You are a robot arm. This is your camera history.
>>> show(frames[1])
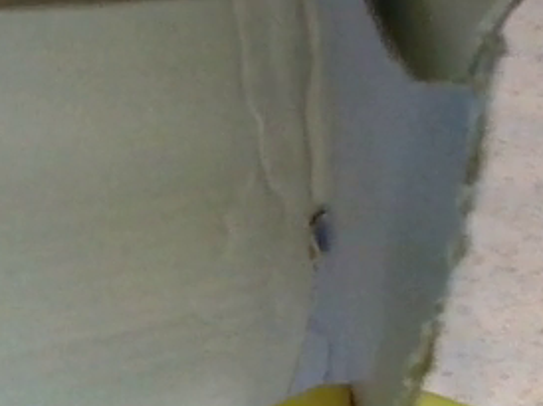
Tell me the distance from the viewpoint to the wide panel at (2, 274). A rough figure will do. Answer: 30 cm
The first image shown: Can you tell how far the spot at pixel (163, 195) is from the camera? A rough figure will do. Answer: 32 cm
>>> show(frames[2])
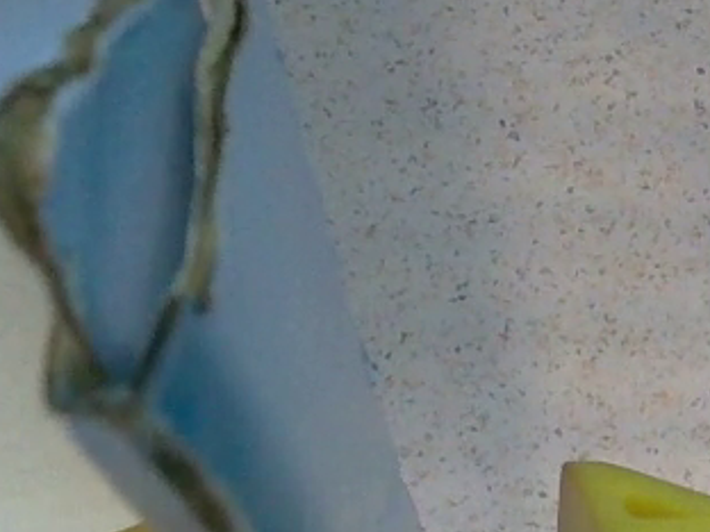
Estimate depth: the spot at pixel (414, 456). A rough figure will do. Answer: 35 cm
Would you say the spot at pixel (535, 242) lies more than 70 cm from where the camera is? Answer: no
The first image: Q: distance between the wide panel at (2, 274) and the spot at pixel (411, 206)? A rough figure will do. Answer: 26 cm
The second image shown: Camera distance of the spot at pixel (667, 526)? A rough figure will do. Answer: 7 cm
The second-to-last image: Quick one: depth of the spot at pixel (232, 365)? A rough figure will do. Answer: 34 cm
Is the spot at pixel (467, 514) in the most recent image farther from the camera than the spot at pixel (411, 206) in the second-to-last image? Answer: yes
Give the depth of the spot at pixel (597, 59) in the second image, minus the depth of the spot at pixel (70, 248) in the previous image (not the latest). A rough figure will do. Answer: 5 cm
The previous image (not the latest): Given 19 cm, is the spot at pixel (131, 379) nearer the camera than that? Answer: no
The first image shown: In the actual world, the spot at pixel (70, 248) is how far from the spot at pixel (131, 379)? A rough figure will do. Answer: 6 cm
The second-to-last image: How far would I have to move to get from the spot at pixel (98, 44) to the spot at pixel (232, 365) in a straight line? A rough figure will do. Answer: 14 cm
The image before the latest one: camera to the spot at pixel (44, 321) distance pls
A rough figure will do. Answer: 31 cm
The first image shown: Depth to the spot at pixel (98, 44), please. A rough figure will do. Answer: 31 cm
